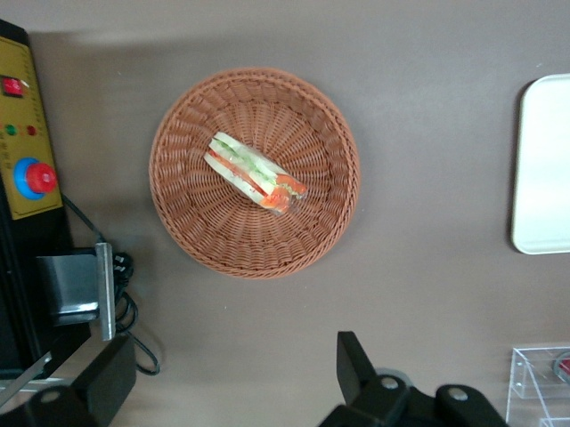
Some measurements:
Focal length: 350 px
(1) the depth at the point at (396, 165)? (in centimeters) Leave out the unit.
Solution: 52.6
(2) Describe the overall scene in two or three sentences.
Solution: A sandwich sits in a round woven basket on a plain grey surface, with a white rounded object partly visible on the right. On the left is a black device with a control panel and a dark cable, and a clear plastic object is at the lower right. Black gripper parts reach in from the bottom edge.
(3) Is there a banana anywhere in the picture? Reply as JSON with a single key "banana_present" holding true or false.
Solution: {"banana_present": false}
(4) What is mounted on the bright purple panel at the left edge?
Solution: The panel is yellow, not purple; it holds a red button.
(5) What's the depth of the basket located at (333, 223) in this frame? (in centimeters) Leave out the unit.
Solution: 49.8
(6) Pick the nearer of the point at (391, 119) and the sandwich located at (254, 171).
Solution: sandwich located at (254, 171)
